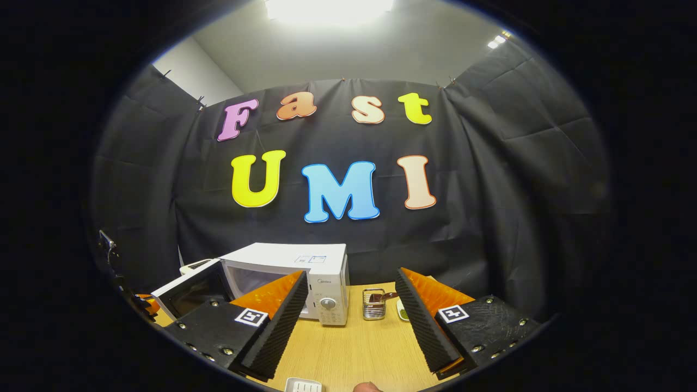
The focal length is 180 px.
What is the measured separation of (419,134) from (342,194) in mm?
564

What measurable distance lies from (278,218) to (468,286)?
105.6 cm

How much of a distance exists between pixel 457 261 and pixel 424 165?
599mm

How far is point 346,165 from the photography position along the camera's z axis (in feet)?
2.69

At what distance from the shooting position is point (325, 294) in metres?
0.39

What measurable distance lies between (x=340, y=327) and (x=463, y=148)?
3.534 ft

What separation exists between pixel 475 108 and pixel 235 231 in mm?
1506

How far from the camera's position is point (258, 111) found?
838 millimetres

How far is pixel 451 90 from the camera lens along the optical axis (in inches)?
31.81

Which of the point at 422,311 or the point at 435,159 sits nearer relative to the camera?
the point at 422,311

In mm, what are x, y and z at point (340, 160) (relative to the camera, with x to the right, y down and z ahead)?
(-47, -215, 823)

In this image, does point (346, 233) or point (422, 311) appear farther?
point (346, 233)

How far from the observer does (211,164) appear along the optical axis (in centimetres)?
78.0

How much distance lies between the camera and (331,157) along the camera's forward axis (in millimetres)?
823

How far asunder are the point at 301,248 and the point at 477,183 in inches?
36.13

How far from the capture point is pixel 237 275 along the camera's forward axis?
453 mm

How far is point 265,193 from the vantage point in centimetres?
78.2

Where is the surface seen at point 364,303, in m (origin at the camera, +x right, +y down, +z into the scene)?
(0.041, 0.351, 0.436)

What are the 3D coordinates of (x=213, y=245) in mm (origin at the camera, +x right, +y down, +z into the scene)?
(-775, 297, 734)

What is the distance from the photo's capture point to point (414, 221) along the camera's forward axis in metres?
0.79

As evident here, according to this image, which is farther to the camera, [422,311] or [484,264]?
[484,264]
